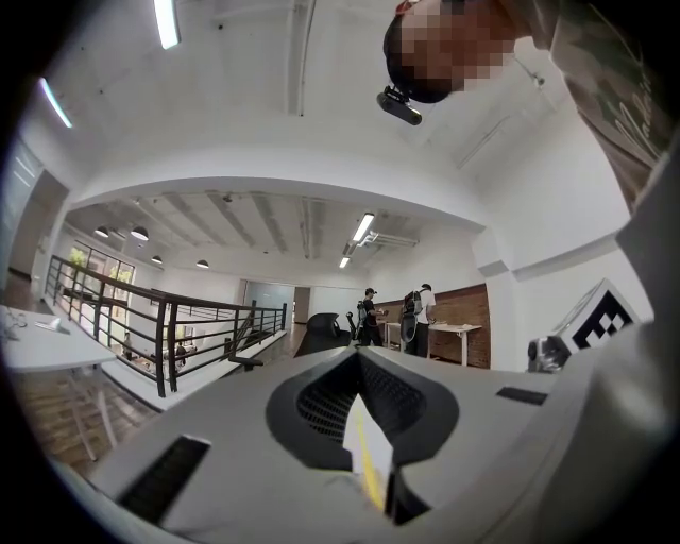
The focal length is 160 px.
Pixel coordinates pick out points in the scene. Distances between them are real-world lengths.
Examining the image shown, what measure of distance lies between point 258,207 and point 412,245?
380.3 cm

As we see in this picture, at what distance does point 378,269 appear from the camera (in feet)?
17.77

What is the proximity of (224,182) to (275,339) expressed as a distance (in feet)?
12.06

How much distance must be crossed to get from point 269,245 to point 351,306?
360.8 cm

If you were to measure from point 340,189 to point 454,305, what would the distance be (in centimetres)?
258.3

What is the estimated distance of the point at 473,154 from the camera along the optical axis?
153.9 centimetres

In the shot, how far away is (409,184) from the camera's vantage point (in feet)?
4.92

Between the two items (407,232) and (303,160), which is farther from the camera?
(407,232)

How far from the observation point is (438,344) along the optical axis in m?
2.53

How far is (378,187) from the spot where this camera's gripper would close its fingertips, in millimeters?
1544

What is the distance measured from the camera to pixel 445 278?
270.3 cm

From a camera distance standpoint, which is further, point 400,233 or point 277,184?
point 400,233

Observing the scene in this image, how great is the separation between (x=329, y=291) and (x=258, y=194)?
3.63 m

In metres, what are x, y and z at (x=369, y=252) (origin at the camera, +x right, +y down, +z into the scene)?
(0.706, -0.545, 5.182)

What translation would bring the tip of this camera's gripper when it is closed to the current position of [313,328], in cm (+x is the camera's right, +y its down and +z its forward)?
(-24.4, 36.9, 96.8)

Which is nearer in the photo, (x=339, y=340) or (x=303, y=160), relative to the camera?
(x=339, y=340)

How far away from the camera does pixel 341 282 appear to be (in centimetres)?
564.1

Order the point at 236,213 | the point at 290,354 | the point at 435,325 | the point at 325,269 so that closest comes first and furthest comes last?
the point at 435,325 → the point at 290,354 → the point at 236,213 → the point at 325,269

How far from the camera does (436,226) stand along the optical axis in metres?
3.02

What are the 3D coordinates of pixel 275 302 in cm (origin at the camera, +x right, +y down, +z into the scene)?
(-250.0, 116.2, 525.1)

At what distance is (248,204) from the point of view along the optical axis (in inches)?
131.55

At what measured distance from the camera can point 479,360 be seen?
1.77 metres

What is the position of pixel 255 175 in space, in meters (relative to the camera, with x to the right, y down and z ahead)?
(-0.800, -0.811, 1.170)

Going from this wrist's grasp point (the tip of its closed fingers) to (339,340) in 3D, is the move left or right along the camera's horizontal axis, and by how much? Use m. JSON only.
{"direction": "left", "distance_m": 0.057}

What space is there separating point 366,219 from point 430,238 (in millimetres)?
1469

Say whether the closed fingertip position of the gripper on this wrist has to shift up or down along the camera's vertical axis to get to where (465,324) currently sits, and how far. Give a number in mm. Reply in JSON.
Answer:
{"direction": "down", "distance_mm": 832}

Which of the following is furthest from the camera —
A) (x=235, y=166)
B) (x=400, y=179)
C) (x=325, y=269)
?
(x=325, y=269)
